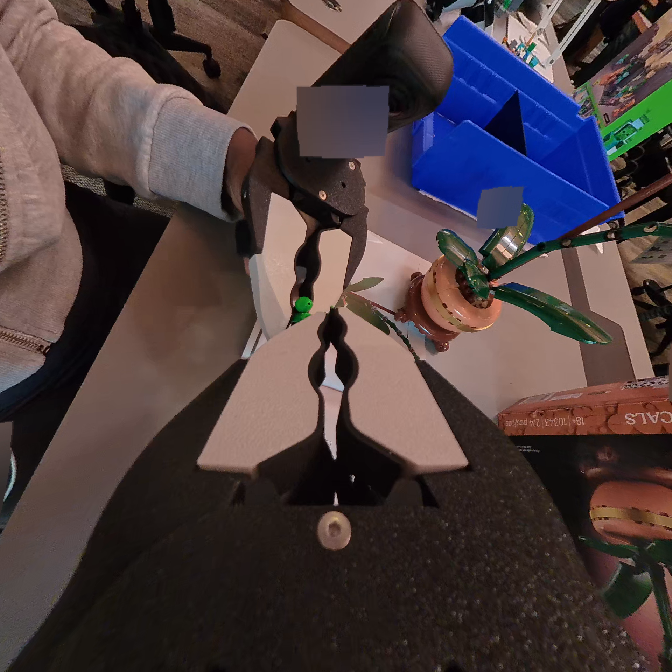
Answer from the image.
**nearer the camera? the surface at (x=171, y=29) or the surface at (x=295, y=383)**
surface at (x=295, y=383)

**Taking the surface at (x=425, y=307) as the reference, how far behind it is the surface at (x=643, y=295) in depth? Report lengths in cm. Leave out the unit.**
191.9

**Is the separation between the surface at (x=608, y=13) and the camera under 190 centimetres? True or false?**
False.

**If I'm looking through this camera, how far away is the surface at (x=480, y=455)? Report lengths in cm. Leave out the unit.**
6.6

**Distance of the surface at (x=582, y=37) from the lens? Report lengths in cm. Leave out the unit.**
277.7

**In three-dimensional space, how far apart are the surface at (x=582, y=37) and the surface at (x=425, y=307)? Report lengths in cm. Leave out the unit.**
449.4

**How long would a straight line from the surface at (x=480, y=455) to the surface at (x=608, y=13) be? Report lengths in cm. Leave out the unit.**
452.9

